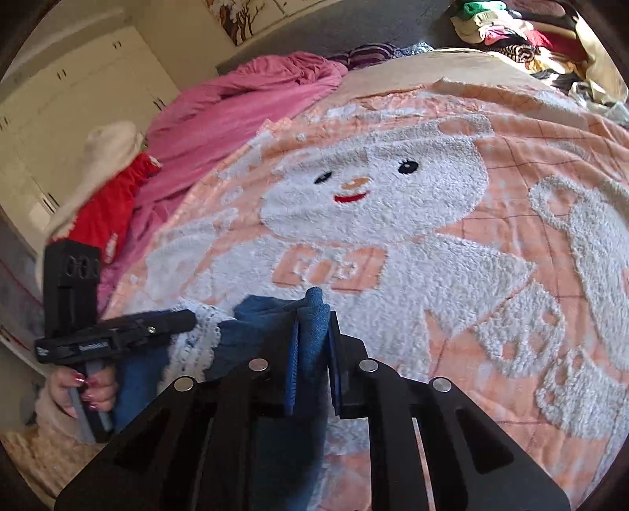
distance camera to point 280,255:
25.3 centimeters
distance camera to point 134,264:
49.3 centimeters
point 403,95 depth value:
45.7 centimeters
